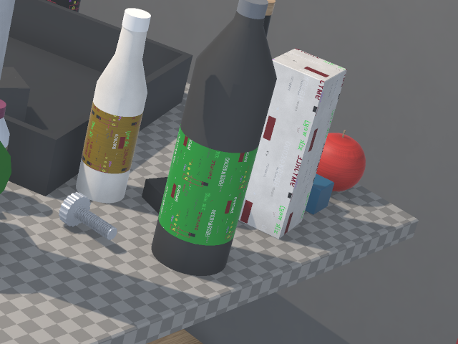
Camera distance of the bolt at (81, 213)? approx. 1.33m
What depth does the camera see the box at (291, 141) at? approx. 1.39m
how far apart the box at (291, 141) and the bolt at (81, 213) approx. 0.26m
